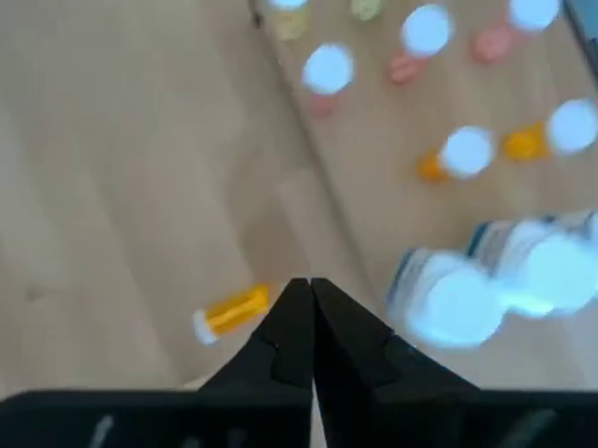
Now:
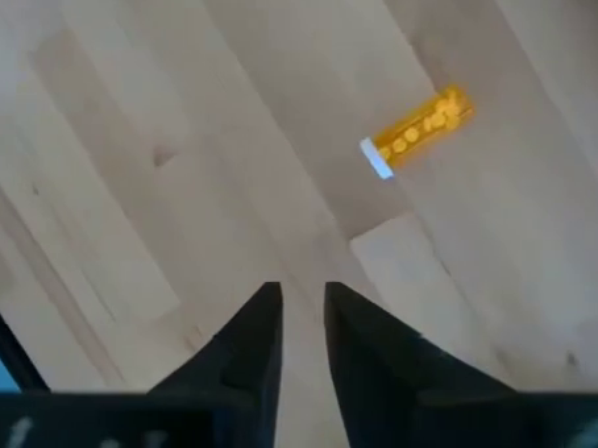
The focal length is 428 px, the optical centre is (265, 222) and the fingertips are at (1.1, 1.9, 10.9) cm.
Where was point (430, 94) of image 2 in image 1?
[248, 285]
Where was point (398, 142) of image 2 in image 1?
[221, 317]
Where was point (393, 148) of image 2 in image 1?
[217, 320]
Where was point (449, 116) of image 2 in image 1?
[257, 306]
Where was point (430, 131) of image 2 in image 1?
[243, 314]
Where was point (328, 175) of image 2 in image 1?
[167, 334]
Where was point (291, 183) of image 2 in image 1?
[135, 335]
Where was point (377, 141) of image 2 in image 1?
[208, 313]
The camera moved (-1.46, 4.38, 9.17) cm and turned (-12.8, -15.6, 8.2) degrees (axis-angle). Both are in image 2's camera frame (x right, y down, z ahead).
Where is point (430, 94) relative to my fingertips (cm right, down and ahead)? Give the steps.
Same point in image 1: (248, 285)
Lens distortion: small
Corrected for the turn = (248, 285) rotated by (12.8, 15.6, -8.2) degrees = (369, 182)
Parallax in y = 182 − 94 = 88 px
Pixels from centre = 182 − 222 = -40 px
Depth = (focal length × move down − pixels from centre × move ahead) / parallax = (428 × 4.38 − (-40) × 9.17) / 88 = (1874.64 − (-366.8)) / 88 = 2241.44 / 88 = 25.5 cm
Right of the camera = (x − centre x) × depth / focal length = (430 − 265) × 25.5 / 428 = 9.8 cm
Down from the camera = (y − centre y) × depth / focal length = (94 − 222) × 25.5 / 428 = -7.6 cm
Offset = (right, down, depth) − fingertips = (9.8, -7.6, 25.5) − (1.1, 1.9, 10.9) = (8.7, -9.5, 14.6) cm
Would closing now pinch that exact spot? no
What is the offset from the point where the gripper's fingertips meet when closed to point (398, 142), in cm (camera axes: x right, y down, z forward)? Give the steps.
Same point in image 1: (221, 317)
Lens distortion: small
Corrected for the turn = (221, 317) rotated by (12.8, 15.6, -8.2) degrees = (345, 217)
Parallax in y = 217 − 142 = 75 px
Pixels from centre = 217 − 222 = -5 px
Depth = (focal length × move down − pixels from centre × move ahead) / parallax = (428 × 4.38 − (-5) × 9.17) / 75 = (1874.64 − (-45.85)) / 75 = 1920.49 / 75 = 25.6 cm
Right of the camera = (x − centre x) × depth / focal length = (398 − 265) × 25.6 / 428 = 8.0 cm
Down from the camera = (y − centre y) × depth / focal length = (142 − 222) × 25.6 / 428 = -4.8 cm
Offset = (right, down, depth) − fingertips = (8.0, -4.8, 25.6) − (1.1, 1.9, 10.9) = (6.9, -6.7, 14.7) cm
Would closing now pinch that exact spot? no
